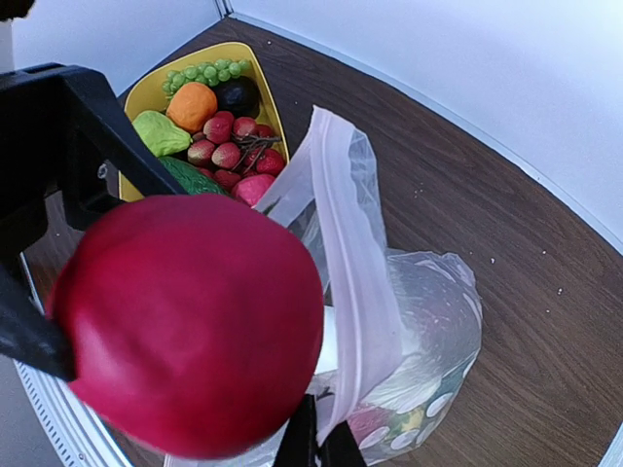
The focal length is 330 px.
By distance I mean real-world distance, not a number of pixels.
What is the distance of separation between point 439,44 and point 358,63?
0.181 metres

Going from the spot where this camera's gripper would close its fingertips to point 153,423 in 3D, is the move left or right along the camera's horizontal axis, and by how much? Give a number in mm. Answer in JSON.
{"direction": "left", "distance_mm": 32}

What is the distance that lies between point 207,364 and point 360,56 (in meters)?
0.620

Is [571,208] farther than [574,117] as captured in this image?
Yes

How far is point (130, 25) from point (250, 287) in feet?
2.585

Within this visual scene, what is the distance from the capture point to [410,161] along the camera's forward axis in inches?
18.08

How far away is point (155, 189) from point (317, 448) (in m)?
0.084

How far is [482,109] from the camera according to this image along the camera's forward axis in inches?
17.70

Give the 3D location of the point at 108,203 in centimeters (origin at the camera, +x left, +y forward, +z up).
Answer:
(8.3, 11.4, 1.1)

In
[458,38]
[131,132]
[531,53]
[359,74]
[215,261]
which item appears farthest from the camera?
[359,74]

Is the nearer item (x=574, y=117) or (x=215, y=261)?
(x=215, y=261)

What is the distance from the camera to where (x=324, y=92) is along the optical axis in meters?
0.530

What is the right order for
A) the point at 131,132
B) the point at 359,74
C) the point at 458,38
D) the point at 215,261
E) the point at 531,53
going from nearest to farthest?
the point at 215,261, the point at 131,132, the point at 531,53, the point at 458,38, the point at 359,74

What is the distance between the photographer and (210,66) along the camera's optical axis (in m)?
0.428

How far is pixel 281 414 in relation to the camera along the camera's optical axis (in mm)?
71

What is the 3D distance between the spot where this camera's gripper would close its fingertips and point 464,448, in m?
0.341

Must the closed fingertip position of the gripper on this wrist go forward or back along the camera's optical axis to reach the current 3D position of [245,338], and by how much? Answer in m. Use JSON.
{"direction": "back", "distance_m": 0.030}

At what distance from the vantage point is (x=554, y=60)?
0.974 feet

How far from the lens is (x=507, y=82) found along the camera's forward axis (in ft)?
1.234

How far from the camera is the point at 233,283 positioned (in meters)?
0.062

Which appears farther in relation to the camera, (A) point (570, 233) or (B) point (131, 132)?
(A) point (570, 233)

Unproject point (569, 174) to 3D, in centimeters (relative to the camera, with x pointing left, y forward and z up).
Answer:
(-38.7, 39.6, 8.7)

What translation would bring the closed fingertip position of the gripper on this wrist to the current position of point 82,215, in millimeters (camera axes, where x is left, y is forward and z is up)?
(96, 18, 61)

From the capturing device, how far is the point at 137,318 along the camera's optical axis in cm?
5.1

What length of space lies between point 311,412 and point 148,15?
2.697 ft

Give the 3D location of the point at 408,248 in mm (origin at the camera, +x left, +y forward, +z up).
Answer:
(-117, 409, -22)

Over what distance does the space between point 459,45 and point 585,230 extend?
33.4cm
